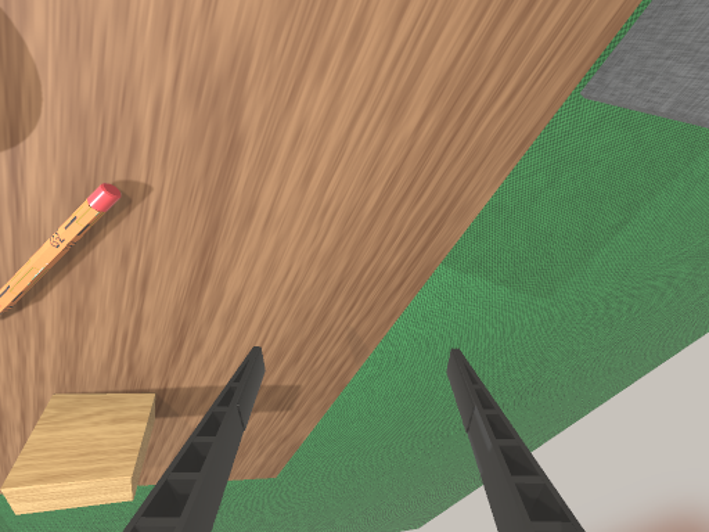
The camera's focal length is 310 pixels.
<question>Length of the straight line joining the pencil seen at (58, 244) and the block seen at (82, 452)?
(A) 0.84m
(B) 0.17m
(C) 0.38m</question>
<answer>(B)</answer>
<question>what's the real distance point (608, 258) to point (378, 35)
(A) 2.12m
(B) 0.23m
(C) 0.49m
(D) 1.02m</question>
<answer>(A)</answer>
<question>Which has the larger distance to the camera, the pencil seen at (58, 244) or the block seen at (82, 452)?
(A) the block
(B) the pencil</question>
<answer>(A)</answer>
<question>Estimate the distance between the camera and point (378, 35).
(A) 0.17m
(B) 0.26m</question>
<answer>(A)</answer>
<question>Straight-line distance, point (702, 237) to point (435, 392)?
(A) 0.75m
(B) 1.86m
(C) 1.18m</question>
<answer>(B)</answer>
<question>Say the depth of point (337, 324).
(A) 0.30m
(B) 0.20m</question>
<answer>(A)</answer>
